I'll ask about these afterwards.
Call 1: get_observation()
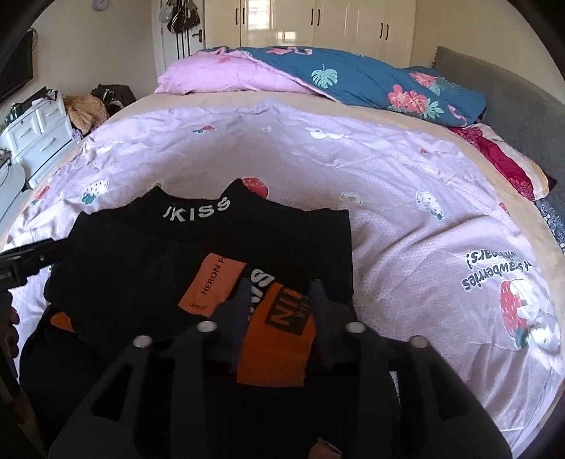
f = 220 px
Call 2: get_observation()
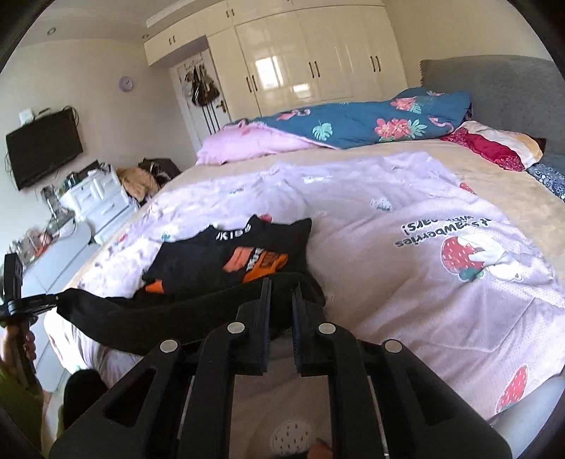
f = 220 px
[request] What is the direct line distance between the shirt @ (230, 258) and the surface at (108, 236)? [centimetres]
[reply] 155.9
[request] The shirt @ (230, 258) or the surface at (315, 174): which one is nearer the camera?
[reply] shirt @ (230, 258)
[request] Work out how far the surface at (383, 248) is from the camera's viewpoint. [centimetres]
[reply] 35.7
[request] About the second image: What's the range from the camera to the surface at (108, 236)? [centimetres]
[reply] 132.7
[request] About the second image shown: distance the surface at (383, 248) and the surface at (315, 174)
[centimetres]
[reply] 41.7
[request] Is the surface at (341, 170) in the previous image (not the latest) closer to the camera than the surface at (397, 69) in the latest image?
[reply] yep
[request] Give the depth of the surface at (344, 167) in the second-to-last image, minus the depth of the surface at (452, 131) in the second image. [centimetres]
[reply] -47.3
